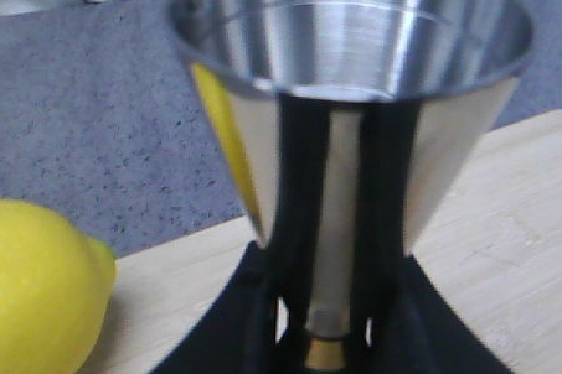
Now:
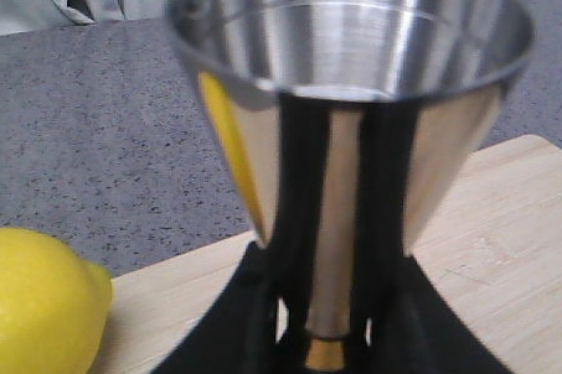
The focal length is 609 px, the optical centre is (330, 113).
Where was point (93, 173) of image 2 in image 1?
[102, 152]
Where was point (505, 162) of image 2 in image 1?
[533, 139]
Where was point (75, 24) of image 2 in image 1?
[85, 2]
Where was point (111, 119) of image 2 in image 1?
[121, 97]
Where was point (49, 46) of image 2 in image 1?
[59, 25]
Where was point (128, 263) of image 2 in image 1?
[136, 244]
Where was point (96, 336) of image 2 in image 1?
[97, 317]
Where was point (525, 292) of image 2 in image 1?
[558, 274]
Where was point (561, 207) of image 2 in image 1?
out of view
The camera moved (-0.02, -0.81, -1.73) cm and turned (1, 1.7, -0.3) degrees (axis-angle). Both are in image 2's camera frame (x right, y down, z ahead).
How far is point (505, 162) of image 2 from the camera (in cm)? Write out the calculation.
In image 1: (533, 139)
Lens distortion: small
Without the rotation = (533, 139) rotated by (-1, -1.7, 0.3) degrees = (513, 150)
Disparity in y = 150 - 162 = -12 px
Pixels from centre = 150 - 113 = 37 px
Depth = (focal length * move down - pixels from centre * move ahead) / disparity = (609 * (-0.81) - 37 * (-1.73)) / (-12) = (-493.29 - (-64.01)) / (-12) = -429.28 / (-12) = 35.8 cm
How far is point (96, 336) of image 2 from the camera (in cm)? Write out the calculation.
In image 1: (97, 317)
Lens distortion: small
Without the rotation = (97, 317) rotated by (-1, -1.7, 0.3) degrees = (73, 330)
Disparity in x = 73 - 96 = -23 px
Pixels from centre = 73 - 330 = -257 px
Depth = (focal length * move right - pixels from centre * move ahead) / disparity = (609 * (-0.02) - (-257) * (-1.73)) / (-23) = (-12.18 - 444.61) / (-23) = -456.79 / (-23) = 19.9 cm
